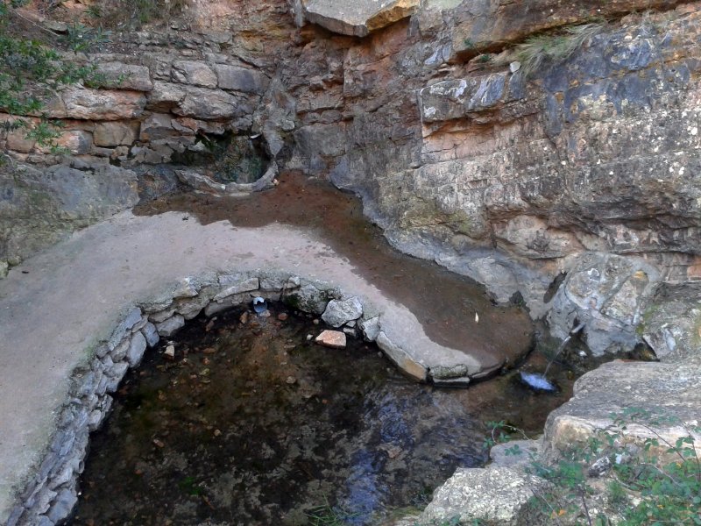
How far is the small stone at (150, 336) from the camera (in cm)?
585.9
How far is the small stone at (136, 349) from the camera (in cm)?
562.9
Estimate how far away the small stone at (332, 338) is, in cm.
589.8
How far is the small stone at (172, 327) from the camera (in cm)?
604.3
